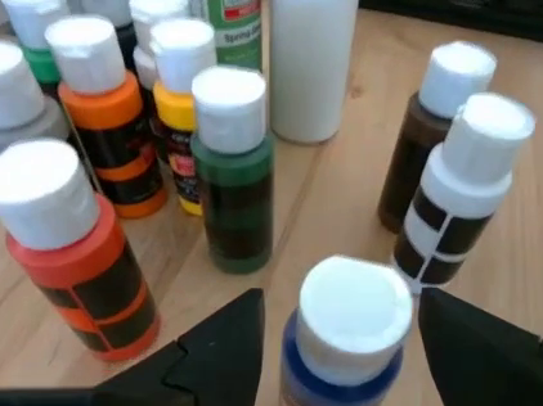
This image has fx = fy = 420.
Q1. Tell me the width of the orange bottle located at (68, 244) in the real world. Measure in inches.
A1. Approx. 1.3in

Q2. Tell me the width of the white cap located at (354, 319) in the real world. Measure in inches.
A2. Approx. 1.0in

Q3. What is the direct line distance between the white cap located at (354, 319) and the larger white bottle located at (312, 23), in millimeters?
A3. Approx. 182mm

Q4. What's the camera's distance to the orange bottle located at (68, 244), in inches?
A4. Approx. 5.0in

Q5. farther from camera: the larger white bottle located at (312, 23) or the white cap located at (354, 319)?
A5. The larger white bottle

